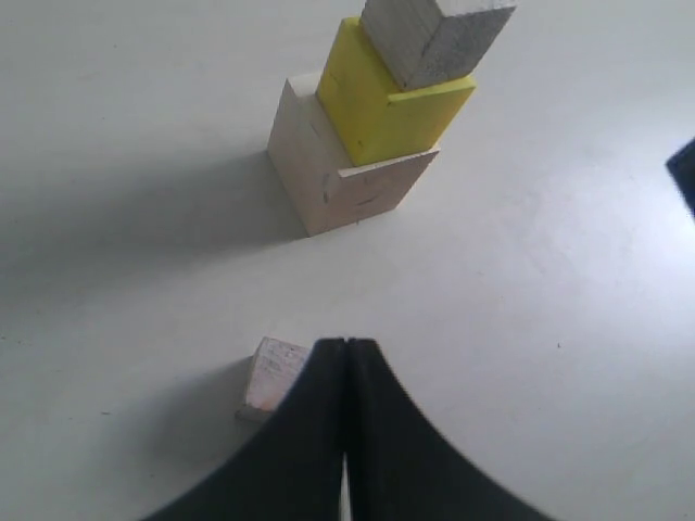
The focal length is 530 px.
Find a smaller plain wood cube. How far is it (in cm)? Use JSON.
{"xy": [333, 194], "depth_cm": 34.1}
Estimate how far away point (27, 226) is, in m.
0.33
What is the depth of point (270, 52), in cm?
46.1
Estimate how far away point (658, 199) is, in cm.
53.0
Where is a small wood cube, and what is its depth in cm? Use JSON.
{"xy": [430, 42], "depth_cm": 25.8}
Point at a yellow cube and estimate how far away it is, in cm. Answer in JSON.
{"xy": [382, 122], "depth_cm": 29.3}
